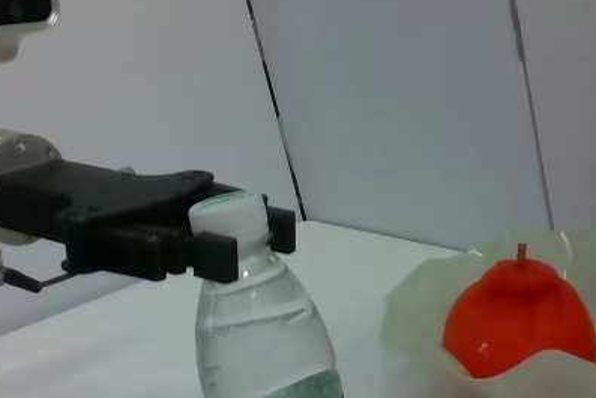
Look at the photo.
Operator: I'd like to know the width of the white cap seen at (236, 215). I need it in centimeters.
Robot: Around 1.9 cm
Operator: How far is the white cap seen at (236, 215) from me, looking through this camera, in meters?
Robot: Around 0.366 m
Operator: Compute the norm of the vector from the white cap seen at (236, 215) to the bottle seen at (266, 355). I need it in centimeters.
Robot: Around 5.9 cm
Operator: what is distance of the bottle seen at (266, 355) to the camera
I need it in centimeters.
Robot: Around 37.4 cm
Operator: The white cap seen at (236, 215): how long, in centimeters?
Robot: Around 3.1 cm
